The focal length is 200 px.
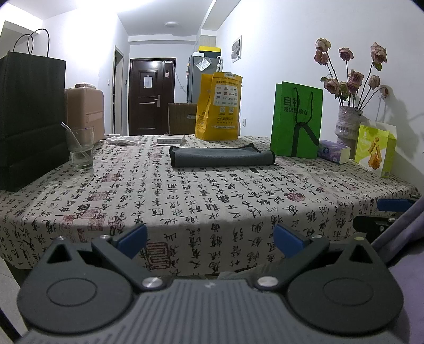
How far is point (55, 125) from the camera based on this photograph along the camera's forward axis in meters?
0.414

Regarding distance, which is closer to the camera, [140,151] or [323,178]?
[323,178]

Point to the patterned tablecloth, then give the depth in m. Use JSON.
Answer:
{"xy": [185, 196], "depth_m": 0.348}

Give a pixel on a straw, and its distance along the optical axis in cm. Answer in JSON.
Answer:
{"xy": [70, 130], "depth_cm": 41.3}

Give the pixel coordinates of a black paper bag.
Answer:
(29, 119)

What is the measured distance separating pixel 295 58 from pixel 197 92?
2264 millimetres

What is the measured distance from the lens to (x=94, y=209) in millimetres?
276

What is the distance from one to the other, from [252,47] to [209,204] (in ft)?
7.286

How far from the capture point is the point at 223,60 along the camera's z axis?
9.621ft

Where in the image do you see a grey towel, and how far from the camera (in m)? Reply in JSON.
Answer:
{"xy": [222, 157], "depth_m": 0.515}

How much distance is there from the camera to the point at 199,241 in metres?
0.279

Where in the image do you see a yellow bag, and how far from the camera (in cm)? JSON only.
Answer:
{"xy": [219, 106], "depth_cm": 80.8}

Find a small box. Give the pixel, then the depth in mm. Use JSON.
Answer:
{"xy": [171, 139], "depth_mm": 749}

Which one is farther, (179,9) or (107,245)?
(179,9)

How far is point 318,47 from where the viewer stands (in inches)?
25.63

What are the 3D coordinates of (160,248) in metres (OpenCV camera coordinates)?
(-0.073, 0.103, 0.266)

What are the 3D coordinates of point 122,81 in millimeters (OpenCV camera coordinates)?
(-2025, -2185, 3829)

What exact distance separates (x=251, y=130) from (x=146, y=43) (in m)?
3.910

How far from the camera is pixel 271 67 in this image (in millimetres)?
1567

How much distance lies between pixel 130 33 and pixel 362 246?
5.175m

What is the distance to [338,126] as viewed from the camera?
2.520 ft

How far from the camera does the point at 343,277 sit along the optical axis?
0.052 metres

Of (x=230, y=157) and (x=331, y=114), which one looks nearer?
(x=230, y=157)
